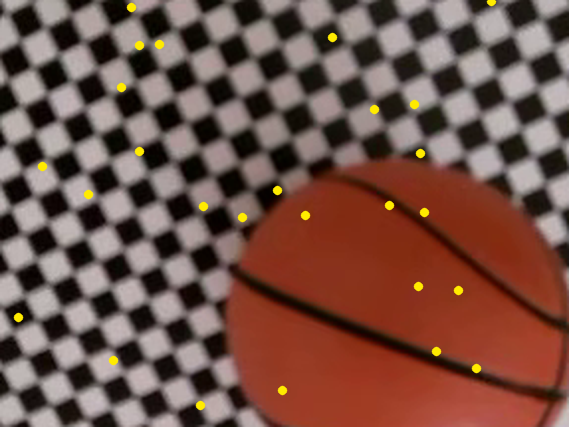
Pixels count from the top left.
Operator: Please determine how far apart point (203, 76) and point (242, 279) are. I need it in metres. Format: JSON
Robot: {"value_m": 0.058}
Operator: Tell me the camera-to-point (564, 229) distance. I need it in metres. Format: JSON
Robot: {"value_m": 0.178}
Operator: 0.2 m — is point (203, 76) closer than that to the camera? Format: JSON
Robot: {"value": true}
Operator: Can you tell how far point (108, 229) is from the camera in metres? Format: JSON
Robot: {"value_m": 0.165}
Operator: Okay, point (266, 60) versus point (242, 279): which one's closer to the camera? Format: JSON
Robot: {"value": "point (242, 279)"}
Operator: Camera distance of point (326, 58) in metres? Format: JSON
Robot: {"value_m": 0.164}
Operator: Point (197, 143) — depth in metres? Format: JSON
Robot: {"value_m": 0.164}
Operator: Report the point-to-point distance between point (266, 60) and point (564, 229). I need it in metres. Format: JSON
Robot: {"value_m": 0.082}
